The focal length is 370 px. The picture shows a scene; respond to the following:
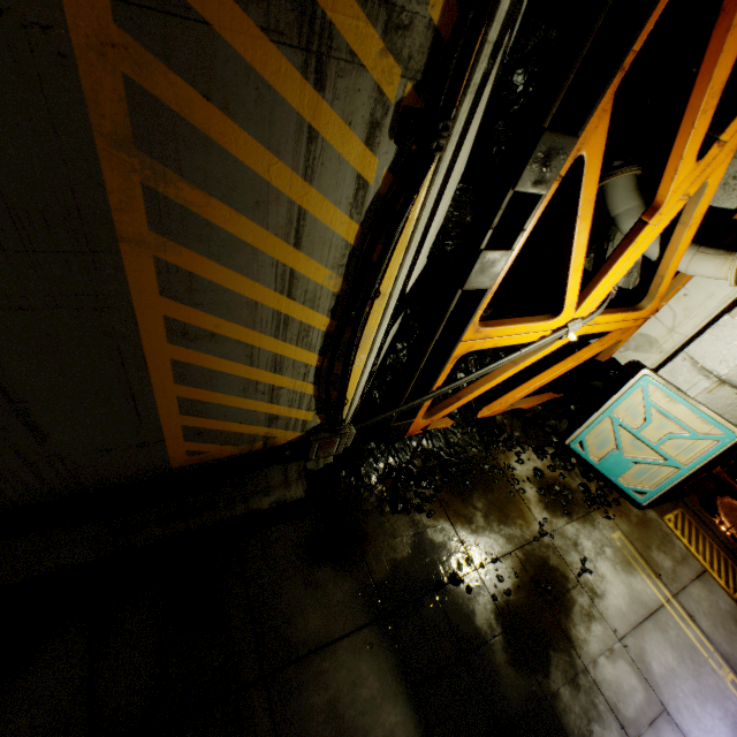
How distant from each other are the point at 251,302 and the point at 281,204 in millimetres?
829

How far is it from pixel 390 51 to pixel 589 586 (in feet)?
22.6

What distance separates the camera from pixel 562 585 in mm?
5426

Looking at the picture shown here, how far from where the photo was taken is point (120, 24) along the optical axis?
5.30 feet

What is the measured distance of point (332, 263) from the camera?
300cm

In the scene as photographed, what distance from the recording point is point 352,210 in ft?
8.95

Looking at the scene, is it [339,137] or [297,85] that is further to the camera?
[339,137]

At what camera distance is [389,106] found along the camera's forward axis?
7.55ft

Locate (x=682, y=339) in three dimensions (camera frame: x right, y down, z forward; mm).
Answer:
(5512, -516, 6473)

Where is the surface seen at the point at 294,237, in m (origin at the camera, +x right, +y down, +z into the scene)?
(-0.54, -0.96, 2.70)

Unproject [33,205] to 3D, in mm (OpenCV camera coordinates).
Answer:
(-1775, -865, 1955)

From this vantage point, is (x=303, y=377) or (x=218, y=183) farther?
(x=303, y=377)

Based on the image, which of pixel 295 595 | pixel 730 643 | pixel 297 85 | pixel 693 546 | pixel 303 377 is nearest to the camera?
pixel 297 85

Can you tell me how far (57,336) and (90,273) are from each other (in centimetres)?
58

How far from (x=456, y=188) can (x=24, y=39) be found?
15.2 ft

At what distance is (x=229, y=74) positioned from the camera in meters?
1.88

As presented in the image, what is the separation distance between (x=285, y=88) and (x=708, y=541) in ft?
30.4

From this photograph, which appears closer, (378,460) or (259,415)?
(259,415)

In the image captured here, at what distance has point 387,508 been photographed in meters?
5.53

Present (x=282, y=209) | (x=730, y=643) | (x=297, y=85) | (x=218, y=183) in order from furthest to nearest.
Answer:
(x=730, y=643), (x=282, y=209), (x=218, y=183), (x=297, y=85)

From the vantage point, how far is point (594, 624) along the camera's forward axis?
5.16 m

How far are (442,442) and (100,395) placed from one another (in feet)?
16.7

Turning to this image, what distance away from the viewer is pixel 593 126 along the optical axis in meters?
3.08
